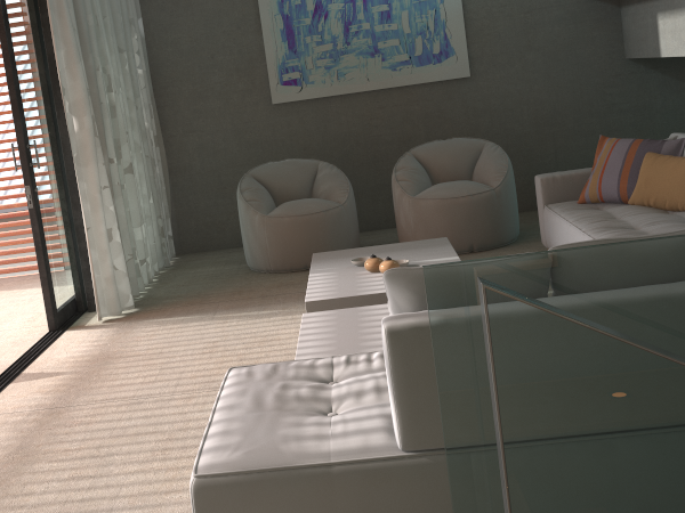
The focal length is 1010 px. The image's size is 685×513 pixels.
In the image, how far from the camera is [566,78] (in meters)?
8.76

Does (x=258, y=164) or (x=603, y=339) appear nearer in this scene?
(x=603, y=339)

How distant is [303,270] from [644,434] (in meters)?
5.28

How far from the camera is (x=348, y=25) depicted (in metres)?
8.65

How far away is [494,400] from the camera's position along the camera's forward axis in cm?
216

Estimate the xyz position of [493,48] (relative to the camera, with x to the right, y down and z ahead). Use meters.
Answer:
(1.29, -1.79, 8.71)

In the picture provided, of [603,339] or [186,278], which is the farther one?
[186,278]

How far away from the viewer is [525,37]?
8695 millimetres

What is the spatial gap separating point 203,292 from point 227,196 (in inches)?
73.4

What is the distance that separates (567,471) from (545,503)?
0.09 meters

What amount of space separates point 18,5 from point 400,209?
3128mm

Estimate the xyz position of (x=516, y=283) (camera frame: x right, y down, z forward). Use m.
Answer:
(0.39, 0.06, 2.35)

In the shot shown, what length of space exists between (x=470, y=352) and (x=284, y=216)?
17.1ft

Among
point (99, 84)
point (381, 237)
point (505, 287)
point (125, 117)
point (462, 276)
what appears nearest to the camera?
point (505, 287)

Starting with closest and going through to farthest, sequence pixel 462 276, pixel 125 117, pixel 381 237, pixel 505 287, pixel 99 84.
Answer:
pixel 505 287
pixel 462 276
pixel 99 84
pixel 125 117
pixel 381 237

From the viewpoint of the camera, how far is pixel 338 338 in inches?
182

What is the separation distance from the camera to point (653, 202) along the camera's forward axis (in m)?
6.02

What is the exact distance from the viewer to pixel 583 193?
6.45 meters

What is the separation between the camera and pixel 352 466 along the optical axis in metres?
2.87

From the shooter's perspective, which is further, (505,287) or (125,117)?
(125,117)

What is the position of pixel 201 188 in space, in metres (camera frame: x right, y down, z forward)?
(-1.26, -0.61, 8.94)

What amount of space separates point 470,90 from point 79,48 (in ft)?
11.8

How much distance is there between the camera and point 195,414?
458 centimetres
